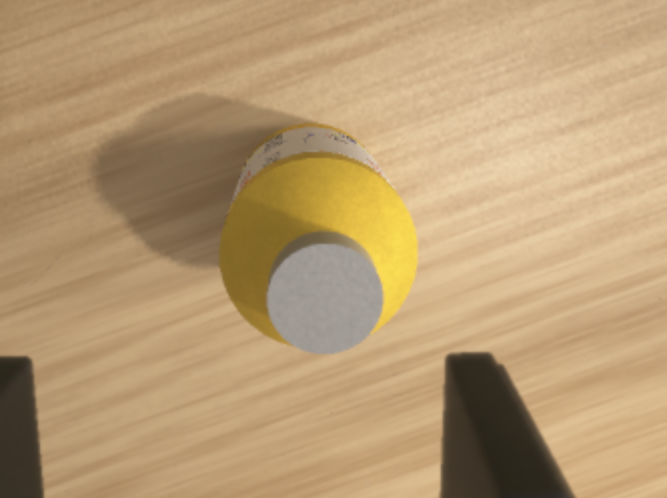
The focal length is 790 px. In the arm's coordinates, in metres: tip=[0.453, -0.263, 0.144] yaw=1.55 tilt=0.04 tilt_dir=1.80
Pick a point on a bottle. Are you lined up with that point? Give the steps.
Bottle: pixel (317, 241)
Where the gripper would land: (267, 218)
Offset right in the picture ≈ 0.013 m
Offset up in the picture ≈ -0.001 m
Picture right, in the arm's axes = (cos(yaw), sin(yaw)) = (cos(1.55), sin(1.55)) = (0.021, 1.000)
Picture up, in the arm's axes = (-sin(yaw), cos(yaw)) = (-1.000, 0.021)
Move = offset right · picture right + offset up · picture up = 0.013 · (0.021, 1.000) + (-0.001) · (-1.000, 0.021) = (0.001, 0.013) m
New position = tip + move = (0.453, -0.263) + (0.001, 0.013) = (0.454, -0.250) m
Distance to move = √(0.001² + 0.013²) = 0.013 m
Lined up (within 0.02 m)? 0.013 < 0.02, so yes
